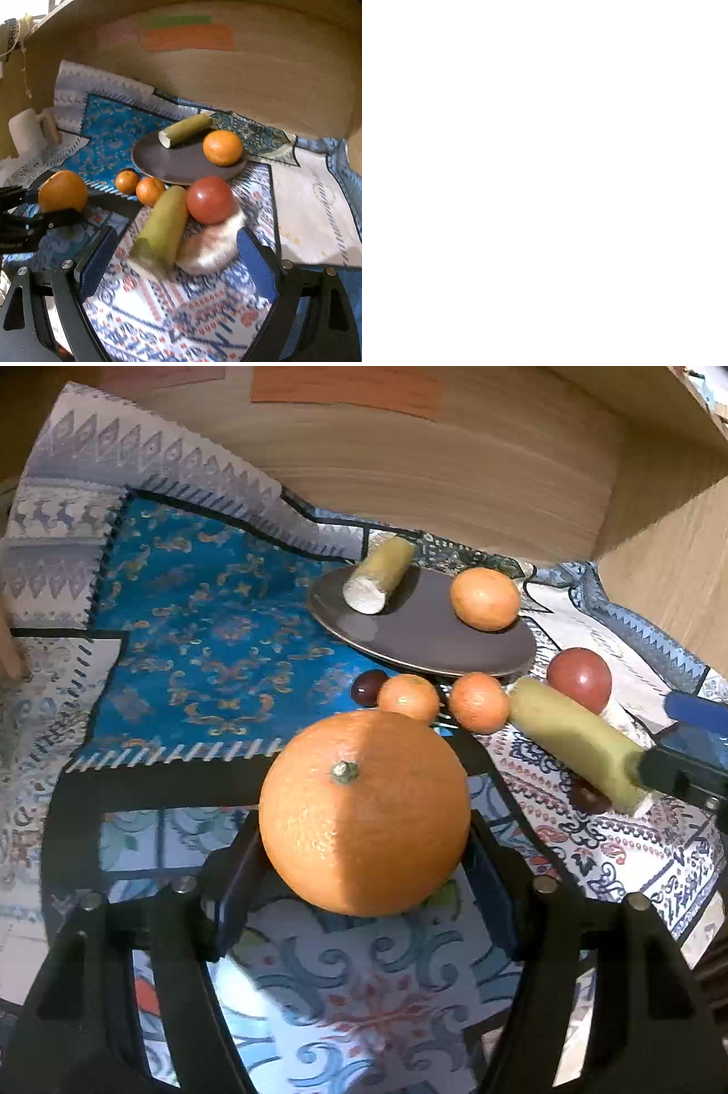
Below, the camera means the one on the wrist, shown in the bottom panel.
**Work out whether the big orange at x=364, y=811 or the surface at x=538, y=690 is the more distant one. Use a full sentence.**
Looking at the big orange at x=364, y=811 and the surface at x=538, y=690, the one further back is the surface at x=538, y=690.

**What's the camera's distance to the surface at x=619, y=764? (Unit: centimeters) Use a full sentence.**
The z-distance from the camera to the surface at x=619, y=764 is 13.2 cm.

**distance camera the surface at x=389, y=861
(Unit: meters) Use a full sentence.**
Relative to the camera, the surface at x=389, y=861 sits at a depth of 0.080 m.

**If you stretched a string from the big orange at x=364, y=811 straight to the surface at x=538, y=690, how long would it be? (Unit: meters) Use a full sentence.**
From the big orange at x=364, y=811 to the surface at x=538, y=690 it is 0.152 m.

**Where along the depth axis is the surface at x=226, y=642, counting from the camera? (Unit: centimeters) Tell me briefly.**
The surface at x=226, y=642 sits 22.5 cm from the camera.

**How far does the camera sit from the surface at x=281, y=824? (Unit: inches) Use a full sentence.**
Looking through the camera, the surface at x=281, y=824 is about 3.4 in away.

